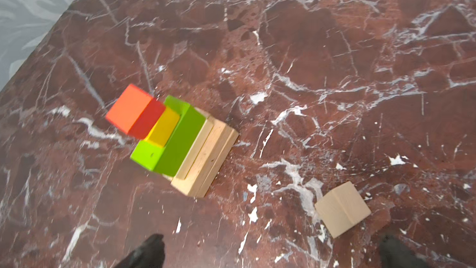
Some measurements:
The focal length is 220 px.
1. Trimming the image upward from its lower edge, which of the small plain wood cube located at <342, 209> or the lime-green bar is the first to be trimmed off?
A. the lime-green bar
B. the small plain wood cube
B
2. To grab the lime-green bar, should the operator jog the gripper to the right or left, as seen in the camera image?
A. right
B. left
B
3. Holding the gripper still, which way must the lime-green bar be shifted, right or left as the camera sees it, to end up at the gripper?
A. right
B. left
A
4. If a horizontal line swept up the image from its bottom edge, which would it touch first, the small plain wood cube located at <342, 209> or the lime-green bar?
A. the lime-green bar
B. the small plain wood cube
B
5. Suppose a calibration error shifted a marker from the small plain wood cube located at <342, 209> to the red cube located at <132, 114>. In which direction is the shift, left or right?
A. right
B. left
B
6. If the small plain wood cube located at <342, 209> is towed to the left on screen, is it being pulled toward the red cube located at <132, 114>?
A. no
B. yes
B
